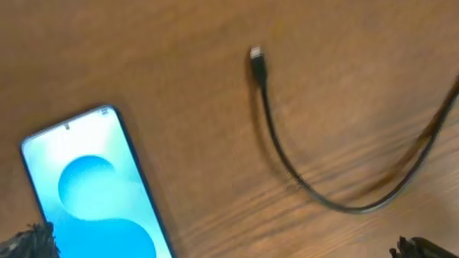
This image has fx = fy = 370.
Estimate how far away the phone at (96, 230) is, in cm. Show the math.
True span ≈ 7.5 cm
Endpoints: (57, 246), (155, 207)
Span in the image = √((155 - 57)² + (246 - 207)²) = 105 px
Distance from the camera = focal length · true span / span in the image = 370 · 7.5 / 105 = 26.4 cm
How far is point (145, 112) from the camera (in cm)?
28.3
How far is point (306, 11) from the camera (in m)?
0.295
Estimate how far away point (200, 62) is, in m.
0.289
